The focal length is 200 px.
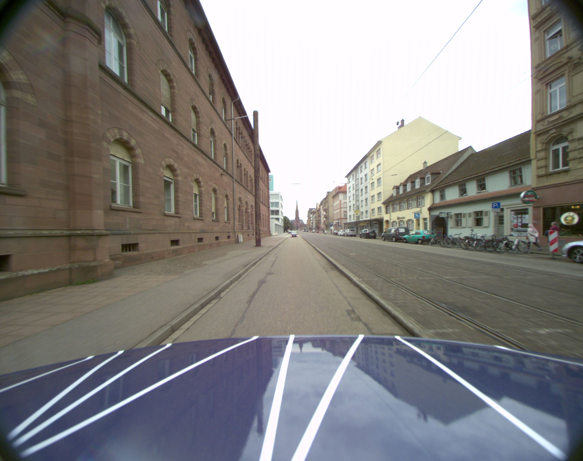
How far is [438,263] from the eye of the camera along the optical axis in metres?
8.75

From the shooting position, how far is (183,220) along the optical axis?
41.0 ft

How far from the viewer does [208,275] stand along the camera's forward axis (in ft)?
24.1

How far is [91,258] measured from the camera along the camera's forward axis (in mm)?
5791

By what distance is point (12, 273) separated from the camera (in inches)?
174

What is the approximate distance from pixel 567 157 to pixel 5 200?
26.5 m

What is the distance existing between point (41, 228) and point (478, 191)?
27642mm

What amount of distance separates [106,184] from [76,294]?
4196 millimetres

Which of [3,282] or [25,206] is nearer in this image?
[3,282]

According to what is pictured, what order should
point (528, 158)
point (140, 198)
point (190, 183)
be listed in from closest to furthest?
point (140, 198) → point (190, 183) → point (528, 158)

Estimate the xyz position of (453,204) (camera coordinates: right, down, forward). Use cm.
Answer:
(1675, -296, 2135)

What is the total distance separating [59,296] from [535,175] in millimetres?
24720

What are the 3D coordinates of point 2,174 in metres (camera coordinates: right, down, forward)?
(-6.40, -1.30, 4.52)

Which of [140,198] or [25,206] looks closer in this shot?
[25,206]

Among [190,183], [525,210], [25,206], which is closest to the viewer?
[25,206]

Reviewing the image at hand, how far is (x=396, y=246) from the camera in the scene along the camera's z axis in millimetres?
18601

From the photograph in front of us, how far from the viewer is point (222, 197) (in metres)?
19.3

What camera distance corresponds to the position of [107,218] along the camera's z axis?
7484 millimetres

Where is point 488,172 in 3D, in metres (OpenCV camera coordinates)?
(17.02, -5.24, 17.81)

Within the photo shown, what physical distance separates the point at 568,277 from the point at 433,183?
74.8 ft

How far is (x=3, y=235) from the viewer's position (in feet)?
14.4

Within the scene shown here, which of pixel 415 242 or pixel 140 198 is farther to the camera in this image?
pixel 415 242

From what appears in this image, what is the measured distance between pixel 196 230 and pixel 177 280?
8.24 metres
